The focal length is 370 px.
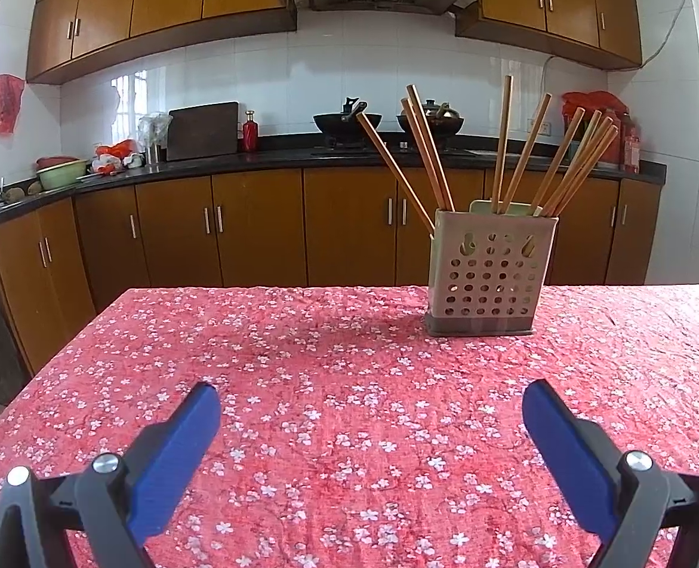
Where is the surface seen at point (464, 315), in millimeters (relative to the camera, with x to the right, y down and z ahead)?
(126, 34, 389)

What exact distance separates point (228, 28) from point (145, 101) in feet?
2.205

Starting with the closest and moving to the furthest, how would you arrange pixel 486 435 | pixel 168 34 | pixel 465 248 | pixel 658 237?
pixel 486 435 → pixel 465 248 → pixel 168 34 → pixel 658 237

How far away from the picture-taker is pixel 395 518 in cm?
19.4

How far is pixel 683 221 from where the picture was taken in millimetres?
1313

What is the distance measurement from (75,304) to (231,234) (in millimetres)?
875

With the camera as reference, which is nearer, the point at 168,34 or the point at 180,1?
the point at 180,1

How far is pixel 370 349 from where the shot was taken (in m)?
0.381

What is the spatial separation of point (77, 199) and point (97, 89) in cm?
91.3

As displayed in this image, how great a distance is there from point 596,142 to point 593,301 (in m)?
0.282

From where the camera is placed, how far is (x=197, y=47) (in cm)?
162.6

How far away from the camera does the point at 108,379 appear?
12.29 inches

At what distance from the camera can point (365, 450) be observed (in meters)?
0.250

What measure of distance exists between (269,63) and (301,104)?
30.8cm

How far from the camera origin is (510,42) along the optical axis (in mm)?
1618

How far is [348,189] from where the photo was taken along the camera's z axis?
1421 mm

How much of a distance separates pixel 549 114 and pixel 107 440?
2.423m

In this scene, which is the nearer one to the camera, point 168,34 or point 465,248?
point 465,248

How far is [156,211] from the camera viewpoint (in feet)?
4.592

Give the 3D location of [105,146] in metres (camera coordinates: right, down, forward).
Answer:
(-1.440, -0.795, 1.697)

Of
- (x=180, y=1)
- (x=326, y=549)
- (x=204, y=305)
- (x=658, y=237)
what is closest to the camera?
(x=326, y=549)

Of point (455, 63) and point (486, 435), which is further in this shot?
point (455, 63)

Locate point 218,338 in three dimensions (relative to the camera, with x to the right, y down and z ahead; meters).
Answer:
(-0.149, 0.062, 0.397)
